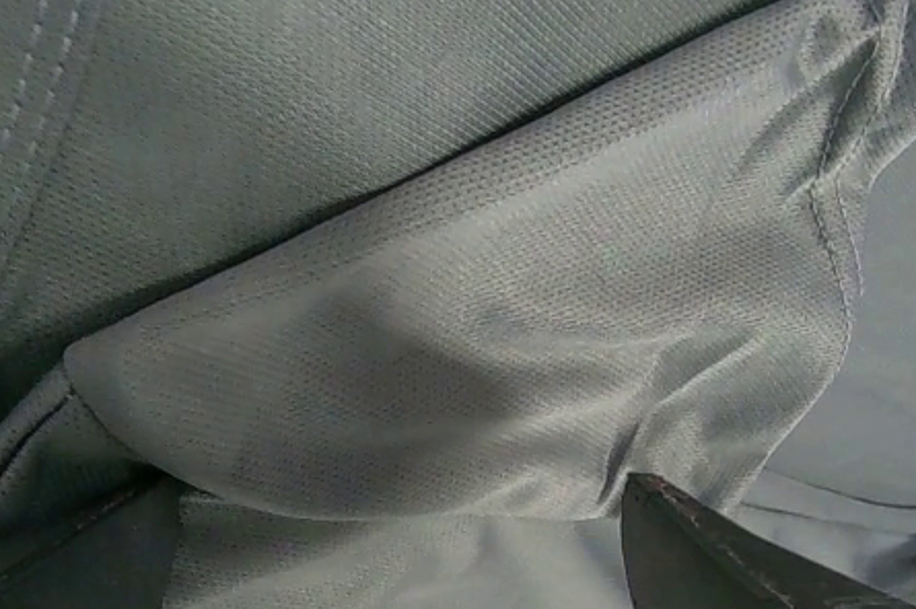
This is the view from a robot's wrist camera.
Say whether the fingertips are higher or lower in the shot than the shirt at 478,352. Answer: Lower.
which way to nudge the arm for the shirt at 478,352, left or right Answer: Right.
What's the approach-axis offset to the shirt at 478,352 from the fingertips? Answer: About 0.025m.
